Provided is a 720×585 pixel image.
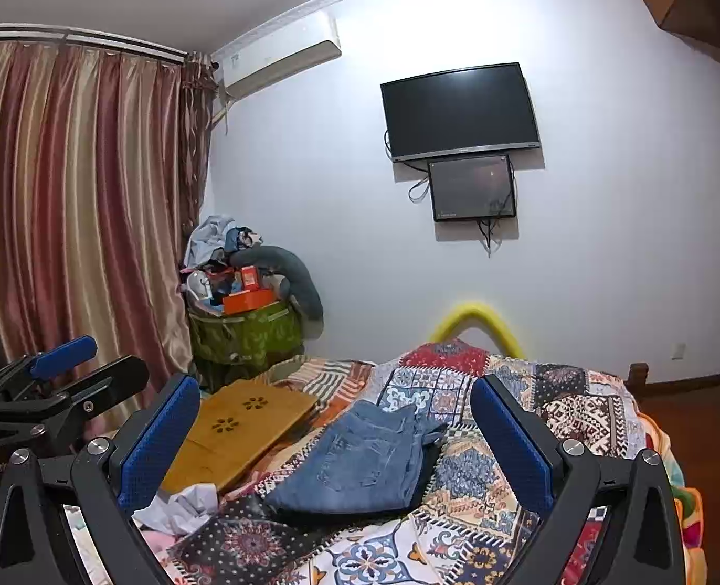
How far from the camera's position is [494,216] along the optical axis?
1.34m

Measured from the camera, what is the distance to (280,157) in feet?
5.93

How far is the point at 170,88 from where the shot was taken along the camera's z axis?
1607 mm

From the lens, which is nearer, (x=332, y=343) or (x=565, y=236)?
(x=565, y=236)

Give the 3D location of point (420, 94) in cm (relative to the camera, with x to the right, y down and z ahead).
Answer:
(31.3, -95.2, 134.3)

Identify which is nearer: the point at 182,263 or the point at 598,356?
the point at 598,356

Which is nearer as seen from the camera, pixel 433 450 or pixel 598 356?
pixel 433 450

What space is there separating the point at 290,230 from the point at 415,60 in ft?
4.00

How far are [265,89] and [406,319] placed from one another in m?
1.70

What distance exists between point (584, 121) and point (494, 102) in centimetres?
47.0

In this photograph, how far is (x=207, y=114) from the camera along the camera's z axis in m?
1.86

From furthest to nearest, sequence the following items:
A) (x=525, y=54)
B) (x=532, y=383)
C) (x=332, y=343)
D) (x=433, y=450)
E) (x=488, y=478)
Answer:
(x=332, y=343), (x=525, y=54), (x=532, y=383), (x=433, y=450), (x=488, y=478)

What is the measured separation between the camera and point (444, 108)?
4.321 ft

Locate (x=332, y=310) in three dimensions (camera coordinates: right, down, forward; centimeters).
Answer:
(-15.6, 10.6, 186.9)

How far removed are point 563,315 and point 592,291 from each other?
0.19 metres

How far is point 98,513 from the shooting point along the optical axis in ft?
0.13

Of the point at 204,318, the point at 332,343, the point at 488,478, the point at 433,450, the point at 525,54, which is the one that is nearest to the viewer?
the point at 488,478

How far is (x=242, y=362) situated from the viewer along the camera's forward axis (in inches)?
63.68

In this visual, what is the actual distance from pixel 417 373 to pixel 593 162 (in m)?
1.29

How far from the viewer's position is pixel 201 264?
183.8 centimetres

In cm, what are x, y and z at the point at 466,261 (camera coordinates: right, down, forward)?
(51.9, -15.1, 151.6)

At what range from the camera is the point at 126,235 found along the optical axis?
1.38 meters

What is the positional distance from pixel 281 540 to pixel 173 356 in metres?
1.49
